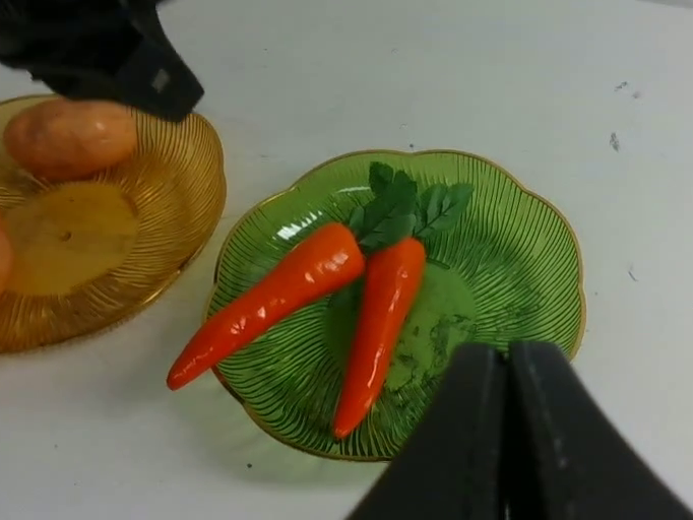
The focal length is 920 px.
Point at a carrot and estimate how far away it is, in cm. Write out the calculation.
Location: (322, 264)
Endpoints: (184, 348), (357, 241)
Apparent size = √((357 − 184)² + (348 − 241)²) = 203 px
Real size ≈ 12.8 cm
Depth = focal length × real size ÷ apparent size = 920 × 12.8 ÷ 203 = 58.0 cm
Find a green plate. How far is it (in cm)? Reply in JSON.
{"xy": [499, 298], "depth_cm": 64.6}
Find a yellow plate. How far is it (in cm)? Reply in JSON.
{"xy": [111, 232], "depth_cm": 69.1}
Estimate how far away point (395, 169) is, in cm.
68.2
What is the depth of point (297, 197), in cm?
66.4
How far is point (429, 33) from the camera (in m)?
0.86
